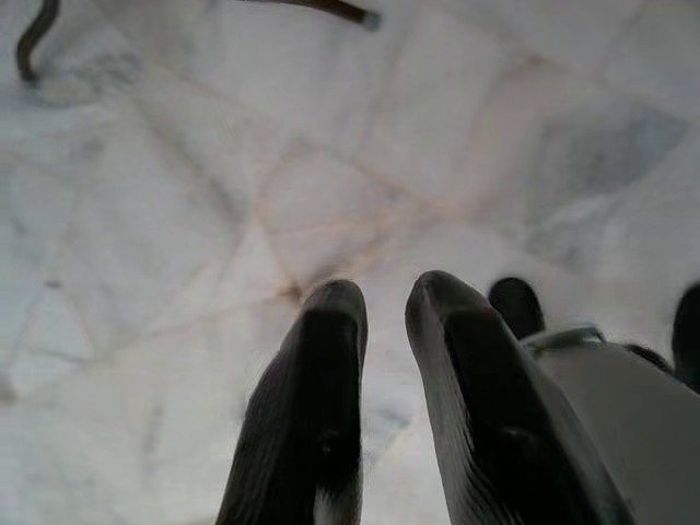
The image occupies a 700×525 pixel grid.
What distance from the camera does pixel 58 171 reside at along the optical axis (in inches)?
32.75

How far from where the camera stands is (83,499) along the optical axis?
821mm

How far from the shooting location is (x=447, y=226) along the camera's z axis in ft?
2.109

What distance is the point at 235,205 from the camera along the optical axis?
720 millimetres

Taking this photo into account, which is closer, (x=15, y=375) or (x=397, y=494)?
(x=397, y=494)

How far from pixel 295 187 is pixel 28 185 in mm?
556

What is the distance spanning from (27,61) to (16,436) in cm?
70.2

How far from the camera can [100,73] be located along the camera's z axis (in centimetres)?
82.3

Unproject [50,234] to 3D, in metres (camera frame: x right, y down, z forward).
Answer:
(-0.574, -0.055, 0.831)

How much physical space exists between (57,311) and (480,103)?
828 mm

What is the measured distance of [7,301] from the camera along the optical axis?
84.7 centimetres

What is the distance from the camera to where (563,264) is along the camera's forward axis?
61.1 centimetres

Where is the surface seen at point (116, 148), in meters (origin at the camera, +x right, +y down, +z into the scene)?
(-0.437, -0.213, 0.808)

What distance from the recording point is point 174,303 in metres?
0.753

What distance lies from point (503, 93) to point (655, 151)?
0.706 feet

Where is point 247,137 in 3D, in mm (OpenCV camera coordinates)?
(-174, -208, 725)

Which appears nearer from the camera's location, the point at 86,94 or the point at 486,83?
the point at 486,83

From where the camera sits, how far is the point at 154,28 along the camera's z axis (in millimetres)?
809

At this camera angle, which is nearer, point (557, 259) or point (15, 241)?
point (557, 259)

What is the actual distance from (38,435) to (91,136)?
0.579m

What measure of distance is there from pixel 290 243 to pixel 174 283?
0.226 meters
